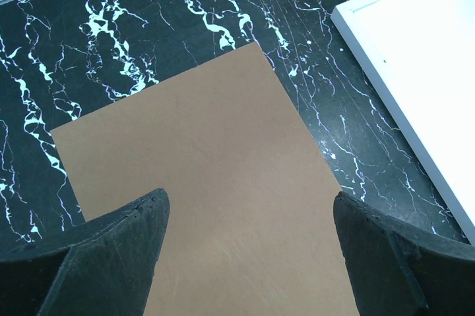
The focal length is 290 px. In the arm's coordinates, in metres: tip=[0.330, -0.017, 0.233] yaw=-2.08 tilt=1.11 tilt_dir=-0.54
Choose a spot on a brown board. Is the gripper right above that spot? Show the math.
Brown board: at (206, 138)
Where the gripper would land: (242, 213)
Gap right in the image ≈ -0.048 m
Gap up in the image ≈ 0.098 m
Image right, in the arm's axes = (cos(yaw), sin(yaw)) = (cos(-2.08), sin(-2.08)) = (-0.487, -0.873)
Image up, in the arm's axes = (-sin(yaw), cos(yaw)) = (0.873, -0.487)
Move = gap right × image right + gap up × image up = -0.048 × (-0.487, -0.873) + 0.098 × (0.873, -0.487) = (0.109, -0.006) m
New position = tip + move = (0.330, -0.017) + (0.109, -0.006) = (0.439, -0.023) m
Length of the move = √(0.109² + (-0.006)²) = 0.109 m
Lined up (within 0.02 m)? 0.109 ≥ 0.02, so no
